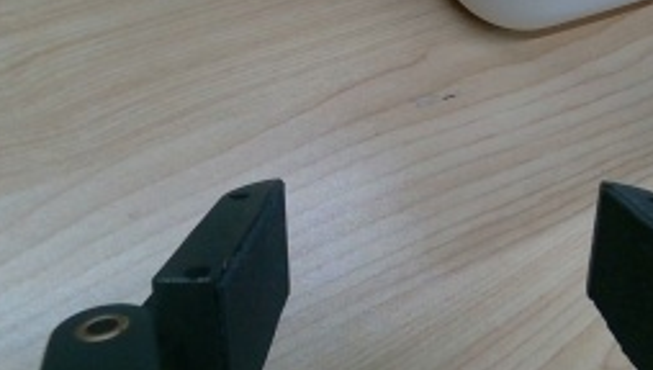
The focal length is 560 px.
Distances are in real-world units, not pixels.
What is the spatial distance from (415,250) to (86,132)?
11.1cm

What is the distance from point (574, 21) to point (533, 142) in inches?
2.95

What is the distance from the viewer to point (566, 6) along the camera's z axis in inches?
8.33

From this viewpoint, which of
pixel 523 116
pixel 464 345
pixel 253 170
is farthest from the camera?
pixel 523 116

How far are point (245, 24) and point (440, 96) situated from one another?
0.079 metres

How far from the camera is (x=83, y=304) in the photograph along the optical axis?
0.158 meters

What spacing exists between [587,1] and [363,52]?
93 mm

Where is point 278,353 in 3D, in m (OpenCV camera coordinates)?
(-0.013, 0.047, 0.156)

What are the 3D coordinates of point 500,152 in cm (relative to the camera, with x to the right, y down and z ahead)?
(6.3, -1.2, 19.8)

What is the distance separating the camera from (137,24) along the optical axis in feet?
0.690

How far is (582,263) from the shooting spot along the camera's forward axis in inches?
6.99

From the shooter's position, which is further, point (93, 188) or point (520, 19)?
point (520, 19)

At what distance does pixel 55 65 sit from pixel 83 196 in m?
0.053

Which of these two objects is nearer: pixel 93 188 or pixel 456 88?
pixel 93 188

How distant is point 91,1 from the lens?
214 millimetres

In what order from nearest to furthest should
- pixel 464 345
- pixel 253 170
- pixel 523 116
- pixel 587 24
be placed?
pixel 464 345, pixel 253 170, pixel 523 116, pixel 587 24

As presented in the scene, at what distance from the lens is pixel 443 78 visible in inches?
8.39

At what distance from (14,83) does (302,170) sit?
97 millimetres

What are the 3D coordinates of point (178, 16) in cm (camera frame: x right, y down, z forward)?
(-5.4, -6.3, 21.4)

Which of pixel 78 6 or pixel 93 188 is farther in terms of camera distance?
pixel 78 6

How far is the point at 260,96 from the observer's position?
0.200m

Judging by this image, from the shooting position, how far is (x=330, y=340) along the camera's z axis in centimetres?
15.9

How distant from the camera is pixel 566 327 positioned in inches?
6.53
